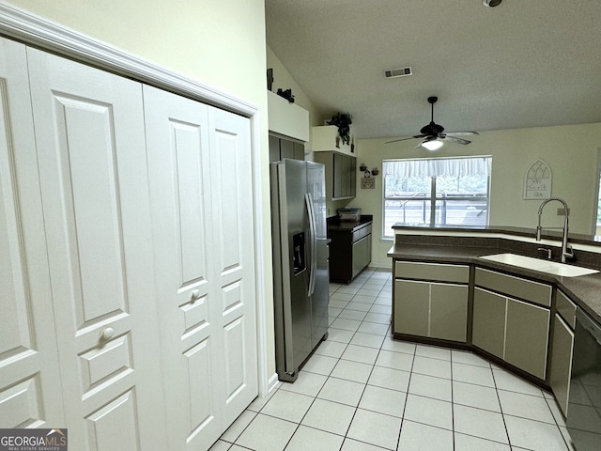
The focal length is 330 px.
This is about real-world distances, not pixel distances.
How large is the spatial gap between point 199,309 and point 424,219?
513cm

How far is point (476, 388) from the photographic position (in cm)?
243

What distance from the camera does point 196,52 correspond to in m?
1.68

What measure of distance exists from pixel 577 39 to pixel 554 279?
2526mm

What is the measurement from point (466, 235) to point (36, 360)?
3.46 m

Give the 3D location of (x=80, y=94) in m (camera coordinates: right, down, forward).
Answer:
(-0.79, -0.47, 1.17)

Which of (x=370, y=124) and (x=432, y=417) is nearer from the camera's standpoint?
(x=432, y=417)

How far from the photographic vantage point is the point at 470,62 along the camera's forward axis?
3600 mm

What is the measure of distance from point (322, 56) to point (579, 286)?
3.20 m

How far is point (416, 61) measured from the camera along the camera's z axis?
363 centimetres

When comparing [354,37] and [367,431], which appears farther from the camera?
[354,37]

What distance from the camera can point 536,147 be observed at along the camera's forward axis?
17.0ft

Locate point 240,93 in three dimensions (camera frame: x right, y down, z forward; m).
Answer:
(-0.37, -0.83, 2.04)

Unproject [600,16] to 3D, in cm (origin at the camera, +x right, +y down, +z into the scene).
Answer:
(260, -181, 283)

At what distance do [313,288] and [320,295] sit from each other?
30 cm

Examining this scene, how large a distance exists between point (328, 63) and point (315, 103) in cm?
115

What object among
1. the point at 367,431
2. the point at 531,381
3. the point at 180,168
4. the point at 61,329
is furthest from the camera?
the point at 531,381

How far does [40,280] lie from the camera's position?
1.08m

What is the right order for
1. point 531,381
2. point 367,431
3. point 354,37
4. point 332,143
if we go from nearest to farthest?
point 367,431, point 531,381, point 354,37, point 332,143

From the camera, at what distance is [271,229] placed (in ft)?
8.03

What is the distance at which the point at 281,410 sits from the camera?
7.29 feet

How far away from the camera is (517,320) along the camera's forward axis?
248 cm

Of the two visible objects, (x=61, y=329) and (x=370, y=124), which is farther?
(x=370, y=124)
